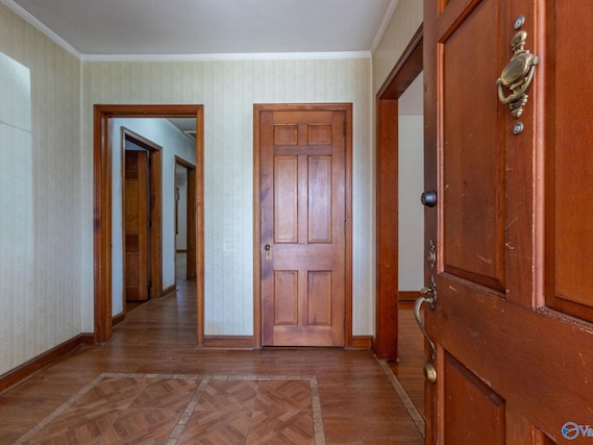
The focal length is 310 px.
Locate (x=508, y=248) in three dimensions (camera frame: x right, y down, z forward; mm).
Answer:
(417, 51, 624)

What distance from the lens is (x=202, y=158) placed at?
2.79 metres

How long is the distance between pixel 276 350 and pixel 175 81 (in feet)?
8.47

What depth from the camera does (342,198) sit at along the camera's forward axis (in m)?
2.80

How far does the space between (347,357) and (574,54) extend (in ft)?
8.34

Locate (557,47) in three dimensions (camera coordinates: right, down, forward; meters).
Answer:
(0.43, -0.29, 0.52)

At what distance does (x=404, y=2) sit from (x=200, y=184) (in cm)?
203

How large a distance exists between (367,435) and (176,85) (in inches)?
119

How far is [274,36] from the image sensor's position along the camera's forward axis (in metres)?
2.53

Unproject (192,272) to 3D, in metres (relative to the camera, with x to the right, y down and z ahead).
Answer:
(-2.00, 0.96, 5.96)

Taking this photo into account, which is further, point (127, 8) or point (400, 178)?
point (400, 178)

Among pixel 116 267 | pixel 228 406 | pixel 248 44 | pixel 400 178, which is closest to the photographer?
pixel 228 406

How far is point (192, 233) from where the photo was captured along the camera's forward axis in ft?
20.3

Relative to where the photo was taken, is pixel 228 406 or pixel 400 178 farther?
pixel 400 178

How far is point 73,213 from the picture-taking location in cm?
276

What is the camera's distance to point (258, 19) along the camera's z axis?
2293 millimetres

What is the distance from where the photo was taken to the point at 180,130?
5049 millimetres

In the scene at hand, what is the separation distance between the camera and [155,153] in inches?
173

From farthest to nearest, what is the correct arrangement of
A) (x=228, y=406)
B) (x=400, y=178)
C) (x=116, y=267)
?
(x=400, y=178) > (x=116, y=267) > (x=228, y=406)

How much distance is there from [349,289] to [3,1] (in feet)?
10.8

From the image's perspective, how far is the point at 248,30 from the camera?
2438mm

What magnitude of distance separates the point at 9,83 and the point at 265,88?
1.83m

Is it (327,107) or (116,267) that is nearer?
(327,107)
